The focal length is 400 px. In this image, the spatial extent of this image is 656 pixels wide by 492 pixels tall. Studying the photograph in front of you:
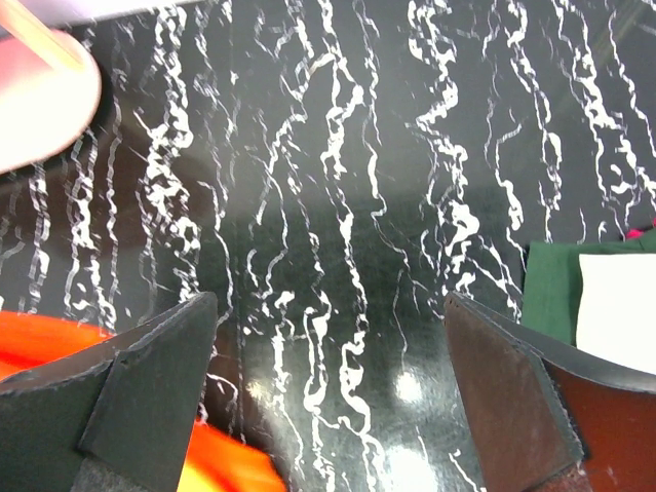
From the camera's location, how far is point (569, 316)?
374 millimetres

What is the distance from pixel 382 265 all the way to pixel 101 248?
33.3cm

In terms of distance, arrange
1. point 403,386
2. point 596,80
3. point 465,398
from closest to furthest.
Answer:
point 465,398 → point 403,386 → point 596,80

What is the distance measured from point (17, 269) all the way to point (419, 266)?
1.574 ft

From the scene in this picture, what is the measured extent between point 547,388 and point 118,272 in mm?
486

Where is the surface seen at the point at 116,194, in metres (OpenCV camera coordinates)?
(-0.259, -0.063, 0.492)

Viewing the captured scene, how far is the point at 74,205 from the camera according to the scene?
497 millimetres

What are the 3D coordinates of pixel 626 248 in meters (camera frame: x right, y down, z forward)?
(0.272, 0.002, 0.360)

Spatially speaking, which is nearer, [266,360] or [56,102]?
[266,360]

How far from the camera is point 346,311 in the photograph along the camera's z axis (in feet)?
1.382

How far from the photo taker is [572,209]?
411mm

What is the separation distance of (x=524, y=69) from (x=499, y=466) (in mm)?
472

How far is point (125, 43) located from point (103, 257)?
29.4 cm

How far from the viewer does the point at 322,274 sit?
434 millimetres

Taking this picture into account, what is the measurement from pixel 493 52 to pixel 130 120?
45.1 cm

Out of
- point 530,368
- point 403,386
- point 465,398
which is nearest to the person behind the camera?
point 530,368

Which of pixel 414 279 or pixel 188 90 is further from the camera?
pixel 188 90

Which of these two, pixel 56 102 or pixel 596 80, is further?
pixel 56 102

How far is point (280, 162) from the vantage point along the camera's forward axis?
1.543 feet

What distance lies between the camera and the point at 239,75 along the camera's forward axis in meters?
0.505

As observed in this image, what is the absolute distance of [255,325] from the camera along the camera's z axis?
432 millimetres

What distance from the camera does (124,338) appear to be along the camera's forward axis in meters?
0.100

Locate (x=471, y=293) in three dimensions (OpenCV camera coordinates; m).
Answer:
(0.146, 0.048, 0.407)
